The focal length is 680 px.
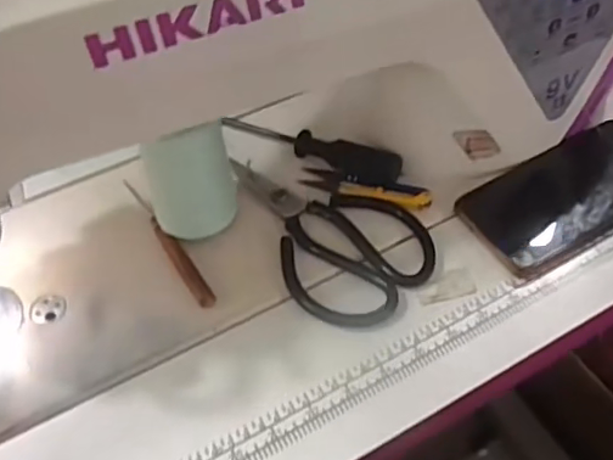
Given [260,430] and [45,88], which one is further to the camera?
[260,430]

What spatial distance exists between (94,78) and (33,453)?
22.4 centimetres

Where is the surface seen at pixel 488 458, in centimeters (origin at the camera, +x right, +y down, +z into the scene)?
(28.9, 36.1, 109.4)

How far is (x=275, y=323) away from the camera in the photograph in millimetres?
446

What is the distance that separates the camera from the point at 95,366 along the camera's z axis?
431 millimetres

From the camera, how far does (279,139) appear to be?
1.780 ft

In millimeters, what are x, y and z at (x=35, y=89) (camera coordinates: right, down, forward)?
(-127, -66, 318)

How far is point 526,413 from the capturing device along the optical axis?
108.1cm

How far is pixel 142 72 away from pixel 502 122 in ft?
0.860

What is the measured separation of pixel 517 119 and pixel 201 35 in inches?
9.78

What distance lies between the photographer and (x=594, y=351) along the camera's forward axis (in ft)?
2.934

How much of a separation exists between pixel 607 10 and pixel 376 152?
0.607 ft

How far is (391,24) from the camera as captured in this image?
15.04 inches

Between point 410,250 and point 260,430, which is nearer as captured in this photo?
point 260,430

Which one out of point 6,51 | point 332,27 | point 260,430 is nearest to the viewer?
point 6,51

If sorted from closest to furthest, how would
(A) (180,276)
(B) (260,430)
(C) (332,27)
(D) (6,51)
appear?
(D) (6,51) → (C) (332,27) → (B) (260,430) → (A) (180,276)

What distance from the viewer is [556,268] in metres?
0.464

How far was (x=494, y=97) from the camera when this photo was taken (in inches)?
17.92

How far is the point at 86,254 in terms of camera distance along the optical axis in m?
0.487

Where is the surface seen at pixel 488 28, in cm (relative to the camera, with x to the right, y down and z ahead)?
(11.0, -12.2, 40.2)

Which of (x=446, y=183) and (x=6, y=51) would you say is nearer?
(x=6, y=51)

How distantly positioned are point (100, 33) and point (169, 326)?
201mm
